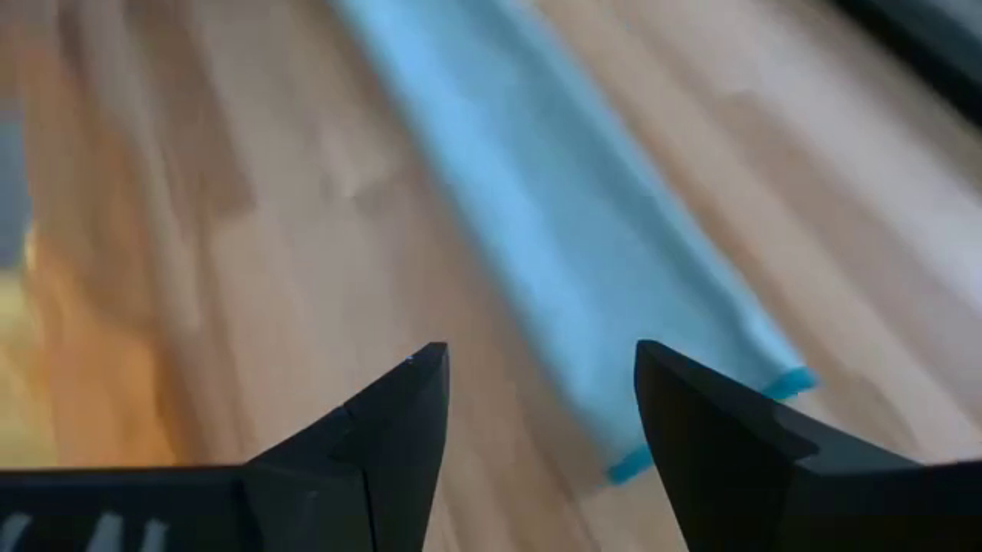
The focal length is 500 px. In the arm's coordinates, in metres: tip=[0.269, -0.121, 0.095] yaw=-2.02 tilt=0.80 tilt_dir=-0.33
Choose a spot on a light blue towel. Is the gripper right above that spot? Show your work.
Light blue towel: pixel (611, 270)
Going straight down, the gripper lands at: (558, 433)
Error right in the picture ≈ 0.027 m
Error up in the picture ≈ 0.072 m
Picture right, in the arm's axes = (cos(yaw), sin(yaw)) = (cos(-2.02), sin(-2.02)) = (-0.434, -0.901)
Picture up, in the arm's axes = (-sin(yaw), cos(yaw)) = (0.901, -0.434)
Move = error right × picture right + error up × picture up = 0.027 × (-0.434, -0.901) + 0.072 × (0.901, -0.434) = (0.053, -0.056) m
Goal = tip + move = (0.269, -0.121) + (0.053, -0.056) = (0.322, -0.177) m
Length of the move = √(0.053² + (-0.056)²) = 0.077 m
Lined up (within 0.02 m)? 0.077 ≥ 0.02, so no
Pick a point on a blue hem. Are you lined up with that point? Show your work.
Blue hem: pixel (795, 381)
Going straight down, the gripper lands at: (558, 433)
Error right in the picture ≈ 0.097 m
Error up in the picture ≈ 0.019 m
Picture right, in the arm's axes = (cos(yaw), sin(yaw)) = (cos(-2.02), sin(-2.02)) = (-0.434, -0.901)
Picture up, in the arm's axes = (-sin(yaw), cos(yaw)) = (0.901, -0.434)
Move = error right × picture right + error up × picture up = 0.097 × (-0.434, -0.901) + 0.019 × (0.901, -0.434) = (-0.025, -0.096) m
Goal = tip + move = (0.269, -0.121) + (-0.025, -0.096) = (0.244, -0.217) m
Length of the move = √((-0.025)² + (-0.096)²) = 0.099 m
Lined up (within 0.02 m)? 0.099 ≥ 0.02, so no
